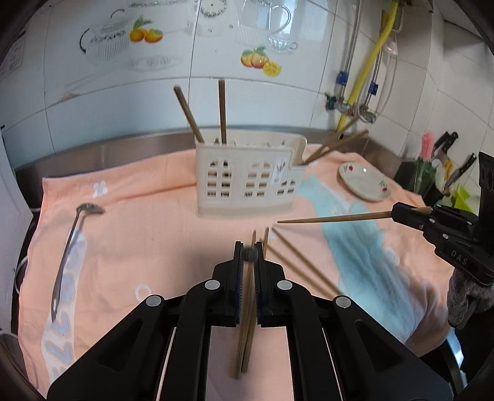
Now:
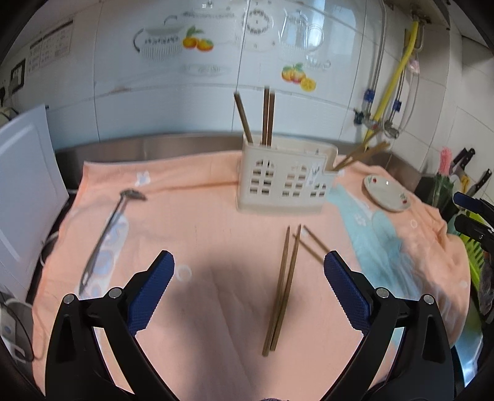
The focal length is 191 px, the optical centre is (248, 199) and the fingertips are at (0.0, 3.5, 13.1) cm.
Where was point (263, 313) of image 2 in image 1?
[231, 333]
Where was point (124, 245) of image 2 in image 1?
[82, 268]
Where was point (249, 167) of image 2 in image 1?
[203, 169]
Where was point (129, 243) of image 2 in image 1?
[87, 264]
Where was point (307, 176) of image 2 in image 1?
[271, 174]
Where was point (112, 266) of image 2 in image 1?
[74, 292]
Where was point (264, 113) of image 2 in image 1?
[219, 106]
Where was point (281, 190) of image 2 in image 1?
[243, 191]
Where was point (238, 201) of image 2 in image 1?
[198, 205]
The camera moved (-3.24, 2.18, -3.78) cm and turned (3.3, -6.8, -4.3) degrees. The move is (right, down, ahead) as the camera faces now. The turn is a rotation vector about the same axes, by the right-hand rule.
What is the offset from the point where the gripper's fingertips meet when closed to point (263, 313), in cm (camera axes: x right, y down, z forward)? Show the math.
In image 1: (231, 333)
Lens distortion: too large to triangulate
Estimated depth: about 22.1 cm
Right of the camera: about 2.0 cm
Down from the camera: about 15.3 cm
Offset = (right, down, depth) - fingertips = (2.0, 15.3, 22.1) - (0.0, 3.5, 13.1) = (2.0, 11.8, 9.0) cm
Between the fingers? no
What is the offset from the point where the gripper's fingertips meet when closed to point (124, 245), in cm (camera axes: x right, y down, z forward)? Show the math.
In image 1: (82, 268)
Lens distortion: too large to triangulate
Estimated depth: about 25.3 cm
Right of the camera: about -20.1 cm
Down from the camera: about 7.5 cm
Offset = (right, down, depth) - fingertips = (-20.1, 7.5, 25.3) - (0.0, 3.5, 13.1) = (-20.1, 4.0, 12.2) cm
Between the fingers? no
